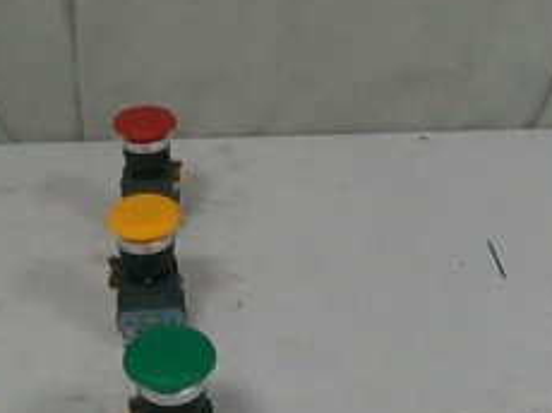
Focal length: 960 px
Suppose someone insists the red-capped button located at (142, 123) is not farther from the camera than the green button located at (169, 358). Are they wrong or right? Wrong.
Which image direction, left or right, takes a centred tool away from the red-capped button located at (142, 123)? Right.
